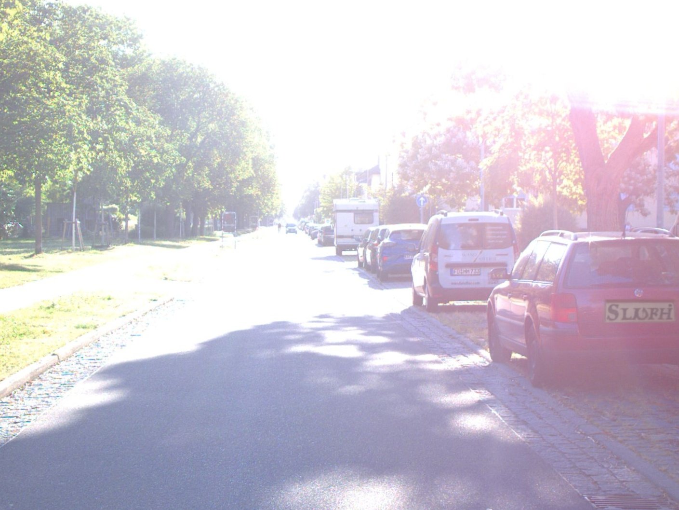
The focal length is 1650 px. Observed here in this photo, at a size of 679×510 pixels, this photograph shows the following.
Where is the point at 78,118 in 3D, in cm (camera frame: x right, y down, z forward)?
(-749, -389, 4726)

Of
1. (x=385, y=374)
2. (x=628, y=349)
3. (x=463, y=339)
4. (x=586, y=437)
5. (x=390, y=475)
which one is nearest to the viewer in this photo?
(x=390, y=475)

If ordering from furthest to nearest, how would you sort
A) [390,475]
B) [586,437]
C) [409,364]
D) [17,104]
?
[17,104]
[409,364]
[586,437]
[390,475]

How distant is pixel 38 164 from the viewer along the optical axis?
47185mm

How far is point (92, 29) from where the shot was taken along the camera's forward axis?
181 feet

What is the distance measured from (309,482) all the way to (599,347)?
18.5ft

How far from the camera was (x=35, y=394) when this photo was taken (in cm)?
1540

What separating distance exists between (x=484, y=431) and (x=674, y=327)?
3025mm

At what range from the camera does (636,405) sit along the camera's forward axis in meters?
14.7

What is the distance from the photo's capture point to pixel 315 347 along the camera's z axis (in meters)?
20.6

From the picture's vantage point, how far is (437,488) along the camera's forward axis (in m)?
10.1

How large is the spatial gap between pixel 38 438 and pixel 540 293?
579 cm

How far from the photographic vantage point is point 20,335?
68.3ft

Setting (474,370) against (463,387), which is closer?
(463,387)

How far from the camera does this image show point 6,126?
4419 cm

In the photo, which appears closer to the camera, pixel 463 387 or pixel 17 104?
pixel 463 387

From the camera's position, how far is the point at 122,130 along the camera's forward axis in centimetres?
5466

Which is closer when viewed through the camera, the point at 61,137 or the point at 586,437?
the point at 586,437

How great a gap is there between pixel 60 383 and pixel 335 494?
7.39 m

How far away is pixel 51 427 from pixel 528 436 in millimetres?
3699

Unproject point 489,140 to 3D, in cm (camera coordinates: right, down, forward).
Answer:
(568, -431, 6267)

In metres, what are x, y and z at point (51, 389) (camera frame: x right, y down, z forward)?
(-2.74, 1.27, 15.71)

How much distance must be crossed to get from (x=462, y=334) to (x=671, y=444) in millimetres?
11902
